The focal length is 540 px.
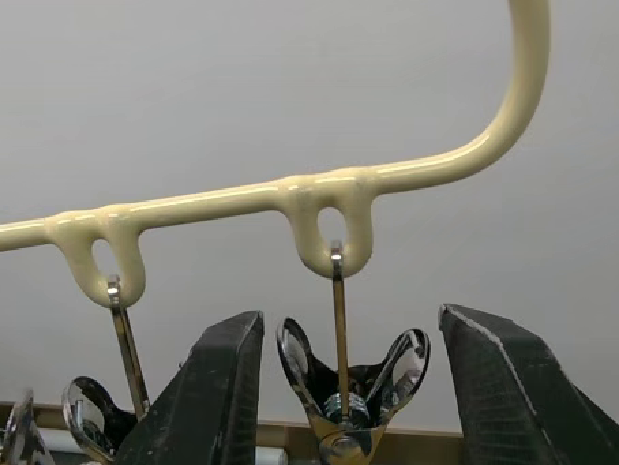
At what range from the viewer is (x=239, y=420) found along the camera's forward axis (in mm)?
71

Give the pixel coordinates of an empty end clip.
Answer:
(344, 420)

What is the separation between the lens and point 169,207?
131 millimetres

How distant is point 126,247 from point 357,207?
0.059m

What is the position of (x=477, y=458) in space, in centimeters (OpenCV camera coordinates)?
(2.7, 3.7, 8.4)

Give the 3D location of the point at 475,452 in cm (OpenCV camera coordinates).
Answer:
(2.8, 3.7, 8.6)

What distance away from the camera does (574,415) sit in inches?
2.56

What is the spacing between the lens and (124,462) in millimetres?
62

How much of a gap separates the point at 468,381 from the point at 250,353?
38mm

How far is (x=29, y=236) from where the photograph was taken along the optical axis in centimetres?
13.7

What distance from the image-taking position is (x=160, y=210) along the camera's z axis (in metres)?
0.130

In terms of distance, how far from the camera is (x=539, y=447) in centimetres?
6.3

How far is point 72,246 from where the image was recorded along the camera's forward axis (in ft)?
0.436
